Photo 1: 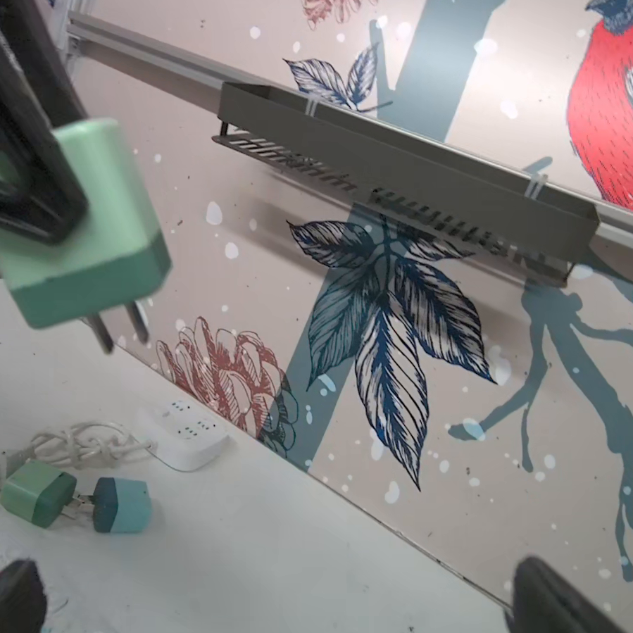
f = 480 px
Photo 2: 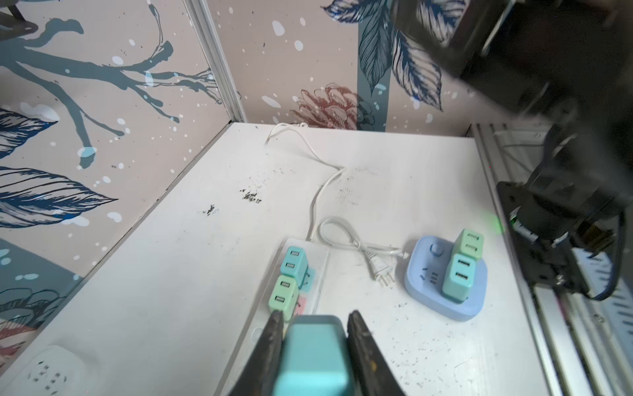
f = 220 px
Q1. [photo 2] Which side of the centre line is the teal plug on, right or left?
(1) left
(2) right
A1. 2

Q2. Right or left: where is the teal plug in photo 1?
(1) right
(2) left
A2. 2

